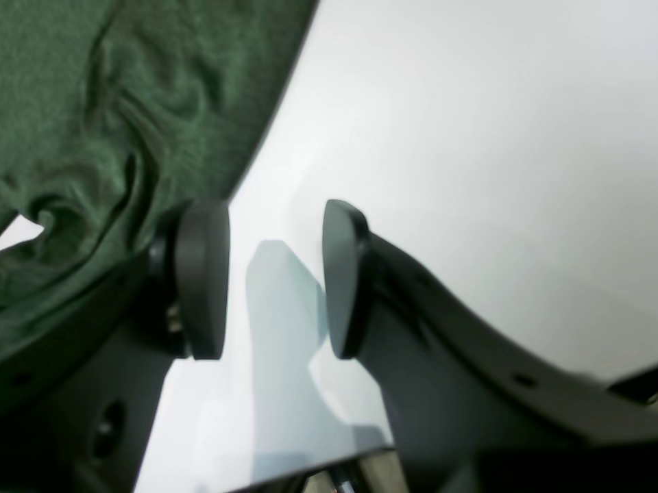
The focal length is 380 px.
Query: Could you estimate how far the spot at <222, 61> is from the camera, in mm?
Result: Around 148 millimeters.
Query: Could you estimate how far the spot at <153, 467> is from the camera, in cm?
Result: Roughly 13.9 centimeters.
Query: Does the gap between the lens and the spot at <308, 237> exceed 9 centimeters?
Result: Yes
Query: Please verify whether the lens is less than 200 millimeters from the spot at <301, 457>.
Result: Yes
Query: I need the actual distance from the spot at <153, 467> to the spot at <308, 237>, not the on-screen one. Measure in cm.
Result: Around 10.8 centimeters, point to point.
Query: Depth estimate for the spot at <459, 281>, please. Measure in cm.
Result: 11.9 centimeters from the camera.
